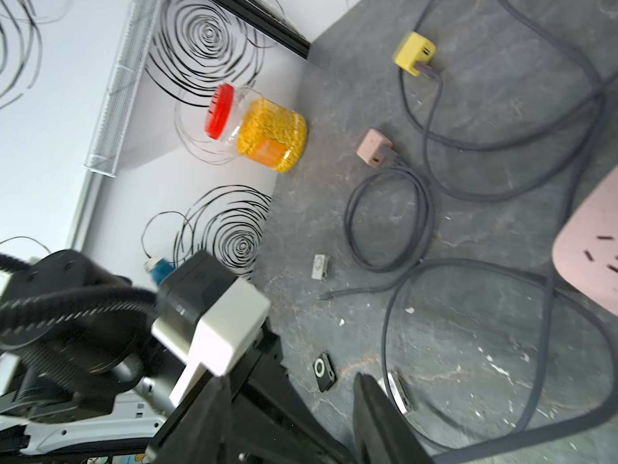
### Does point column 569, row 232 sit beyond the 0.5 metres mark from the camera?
No.

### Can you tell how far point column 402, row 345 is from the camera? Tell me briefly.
0.344 metres or so.

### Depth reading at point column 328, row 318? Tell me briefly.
It's about 0.461 metres away.

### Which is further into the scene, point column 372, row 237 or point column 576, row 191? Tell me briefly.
The more distant is point column 372, row 237.

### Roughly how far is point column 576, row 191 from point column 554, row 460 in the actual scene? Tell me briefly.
I get 0.185 metres.

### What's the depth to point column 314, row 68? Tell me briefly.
The depth is 0.713 metres.

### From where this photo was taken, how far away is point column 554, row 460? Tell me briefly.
Maybe 0.225 metres.

